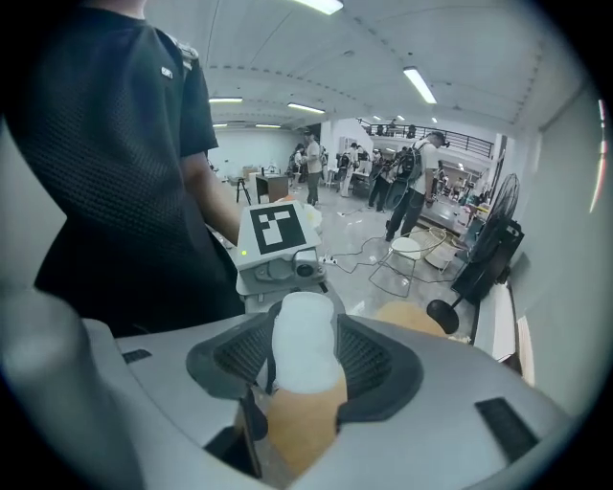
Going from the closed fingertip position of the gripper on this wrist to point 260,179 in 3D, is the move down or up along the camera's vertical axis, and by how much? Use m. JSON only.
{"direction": "up", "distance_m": 1.505}

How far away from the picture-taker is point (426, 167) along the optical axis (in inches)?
50.91

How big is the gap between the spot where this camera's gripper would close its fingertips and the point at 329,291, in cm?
6.9

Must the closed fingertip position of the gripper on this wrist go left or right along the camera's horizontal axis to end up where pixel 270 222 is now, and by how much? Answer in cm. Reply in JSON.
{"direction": "left", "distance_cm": 2.9}

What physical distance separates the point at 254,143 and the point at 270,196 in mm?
3865

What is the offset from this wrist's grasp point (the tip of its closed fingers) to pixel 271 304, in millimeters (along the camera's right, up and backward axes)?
(-27, -13, -37)

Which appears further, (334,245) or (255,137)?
(255,137)

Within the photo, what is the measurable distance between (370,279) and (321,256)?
68.5 centimetres

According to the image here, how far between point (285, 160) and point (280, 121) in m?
1.67

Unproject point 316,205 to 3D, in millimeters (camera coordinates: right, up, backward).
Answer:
(310, 932, -3570)

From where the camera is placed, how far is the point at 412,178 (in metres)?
1.49

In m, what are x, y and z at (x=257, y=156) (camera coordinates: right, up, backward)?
(-1.902, 3.470, -5.198)

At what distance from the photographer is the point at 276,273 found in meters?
0.15

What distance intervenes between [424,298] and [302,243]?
190.1cm

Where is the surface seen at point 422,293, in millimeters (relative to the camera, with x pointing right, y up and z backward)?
(1390, -602, -1363)

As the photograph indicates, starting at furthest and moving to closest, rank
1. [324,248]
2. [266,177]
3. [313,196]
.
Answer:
[313,196] → [266,177] → [324,248]

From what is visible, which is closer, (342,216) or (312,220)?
(312,220)

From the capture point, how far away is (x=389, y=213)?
3.33 metres

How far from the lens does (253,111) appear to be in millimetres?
3883

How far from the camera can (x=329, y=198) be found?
412.4 cm

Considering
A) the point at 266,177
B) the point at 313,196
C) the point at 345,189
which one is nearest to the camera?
the point at 266,177

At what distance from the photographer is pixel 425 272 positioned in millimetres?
1640

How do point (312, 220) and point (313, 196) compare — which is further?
point (313, 196)

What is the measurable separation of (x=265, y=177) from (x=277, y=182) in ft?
0.86

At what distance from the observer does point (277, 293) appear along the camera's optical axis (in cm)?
15.2

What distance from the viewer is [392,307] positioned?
76.4 cm

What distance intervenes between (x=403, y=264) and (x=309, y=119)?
5.88m
